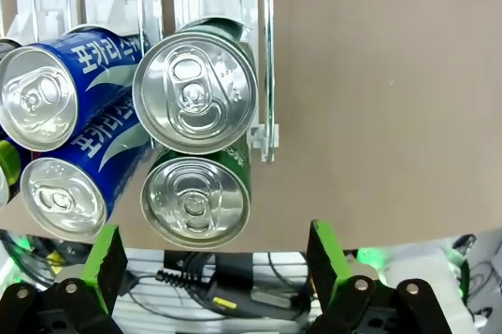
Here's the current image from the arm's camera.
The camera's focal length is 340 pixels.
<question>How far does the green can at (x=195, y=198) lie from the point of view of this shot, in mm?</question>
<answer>150 millimeters</answer>
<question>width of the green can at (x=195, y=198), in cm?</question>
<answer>5.1 centimeters</answer>
